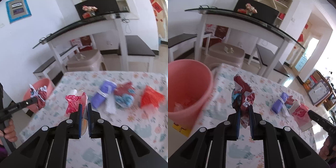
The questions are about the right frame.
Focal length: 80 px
Estimate the true distance between the cup located at (301, 116) and the pink bin located at (179, 90). Use inches.
17.7 inches

Estimate the true distance between the beige stool located at (226, 52) and the white desk located at (272, 38). Use inches.
12.9 inches

Estimate the true distance between the point at (231, 122) and the floral tablecloth located at (271, 82). Use inches.
13.5 inches

Estimate the true distance between the point at (295, 108) and the point at (266, 94). Use inches.
6.1 inches

Estimate the true distance between the point at (230, 85) and the point at (275, 106). Use inches.
7.1 inches

Estimate the true distance between the point at (240, 86) and the point at (241, 46). Use inches.
67.0 inches

Compared with the cup located at (301, 116), is the beige stool located at (226, 52) closer to the camera? (yes/no)
no

Say the depth of the floral tablecloth located at (271, 82). Use inches.
15.5 inches

